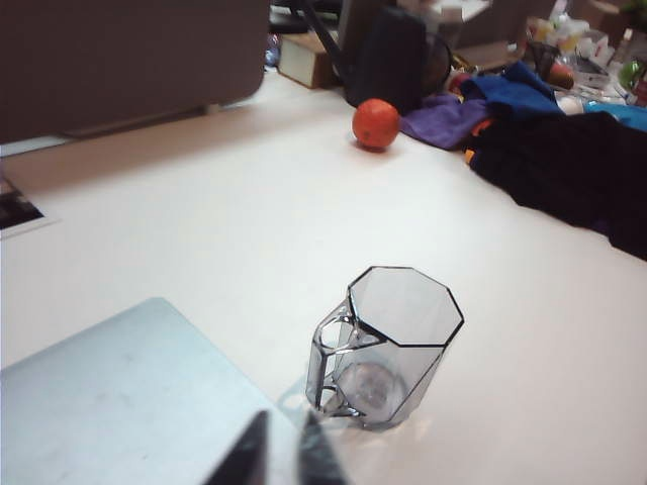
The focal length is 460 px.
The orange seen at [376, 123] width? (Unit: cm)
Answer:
7.7 cm
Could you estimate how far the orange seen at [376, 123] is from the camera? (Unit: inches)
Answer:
27.9 in
